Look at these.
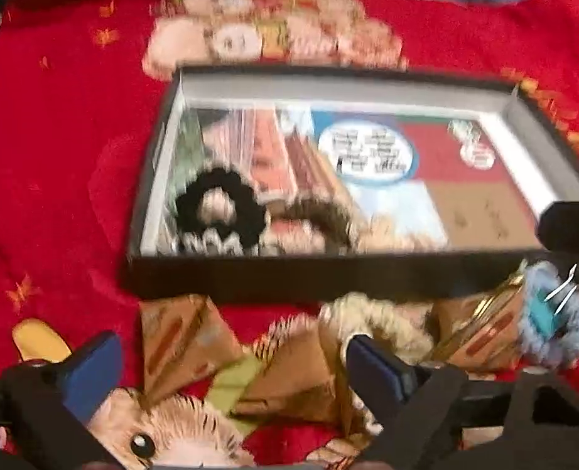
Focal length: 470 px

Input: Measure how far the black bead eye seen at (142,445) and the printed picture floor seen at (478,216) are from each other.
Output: 25.4 cm
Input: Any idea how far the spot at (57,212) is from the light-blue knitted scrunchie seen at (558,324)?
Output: 31.3 cm
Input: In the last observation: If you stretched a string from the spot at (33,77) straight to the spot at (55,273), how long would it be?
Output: 26.8 cm
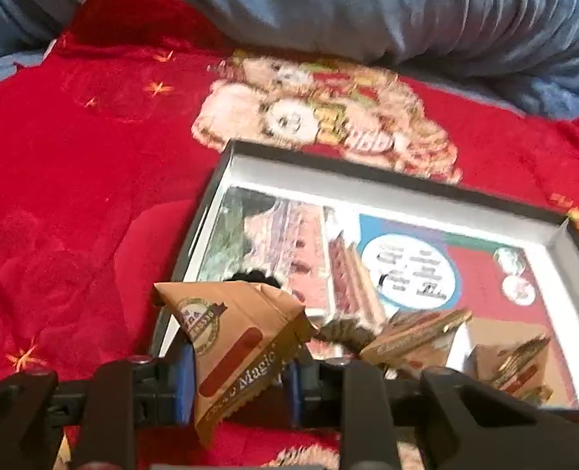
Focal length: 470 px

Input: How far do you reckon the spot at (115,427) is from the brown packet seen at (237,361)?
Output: 5.9 cm
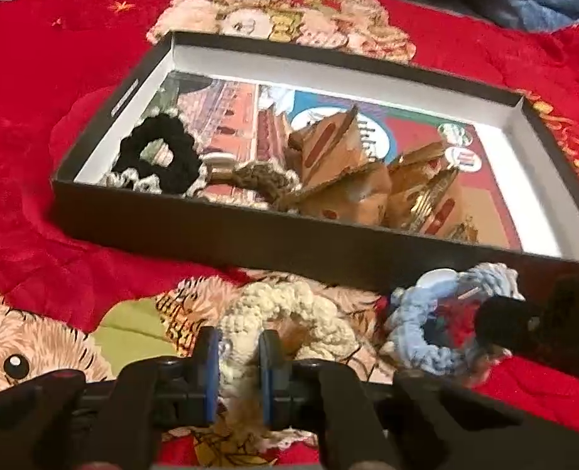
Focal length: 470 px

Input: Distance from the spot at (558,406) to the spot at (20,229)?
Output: 29.8 cm
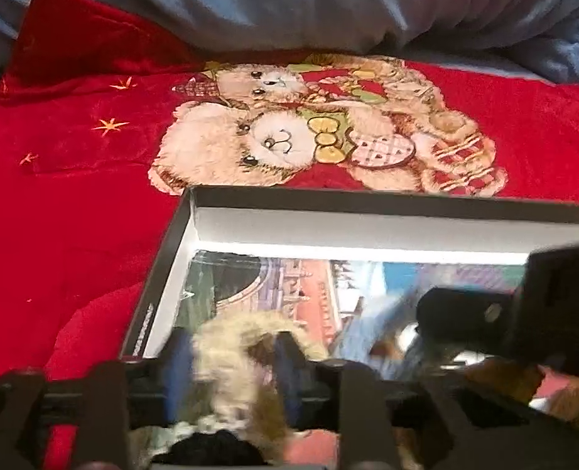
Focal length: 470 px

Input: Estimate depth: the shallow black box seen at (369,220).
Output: 26.5 cm
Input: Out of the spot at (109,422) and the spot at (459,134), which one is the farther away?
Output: The spot at (459,134)
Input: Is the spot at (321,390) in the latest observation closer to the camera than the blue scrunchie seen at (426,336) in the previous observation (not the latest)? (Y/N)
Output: Y
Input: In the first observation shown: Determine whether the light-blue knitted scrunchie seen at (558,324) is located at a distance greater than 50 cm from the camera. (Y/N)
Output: N
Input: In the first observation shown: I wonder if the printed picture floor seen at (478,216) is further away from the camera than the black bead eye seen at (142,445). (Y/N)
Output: Y
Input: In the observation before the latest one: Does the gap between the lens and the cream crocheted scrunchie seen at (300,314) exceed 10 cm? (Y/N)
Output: Y
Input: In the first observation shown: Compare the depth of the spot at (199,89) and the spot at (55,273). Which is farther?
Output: The spot at (199,89)
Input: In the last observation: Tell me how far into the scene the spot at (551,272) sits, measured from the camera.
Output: 9.2 cm
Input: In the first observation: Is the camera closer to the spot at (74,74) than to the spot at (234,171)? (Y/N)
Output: N
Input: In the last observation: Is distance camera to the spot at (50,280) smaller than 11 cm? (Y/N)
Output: N
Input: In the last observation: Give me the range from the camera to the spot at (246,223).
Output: 26.5 cm
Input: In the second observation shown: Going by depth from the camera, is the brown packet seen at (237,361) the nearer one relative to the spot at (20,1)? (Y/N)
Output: Y
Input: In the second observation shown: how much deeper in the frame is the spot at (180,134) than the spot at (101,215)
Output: 11.2 cm
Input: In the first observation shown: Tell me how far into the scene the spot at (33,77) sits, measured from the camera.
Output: 39.9 cm
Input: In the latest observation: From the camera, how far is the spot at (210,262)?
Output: 25.4 cm
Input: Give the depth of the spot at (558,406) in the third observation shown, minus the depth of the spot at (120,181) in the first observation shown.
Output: -10.1 cm
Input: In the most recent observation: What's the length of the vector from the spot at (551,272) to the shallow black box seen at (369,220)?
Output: 17.4 cm
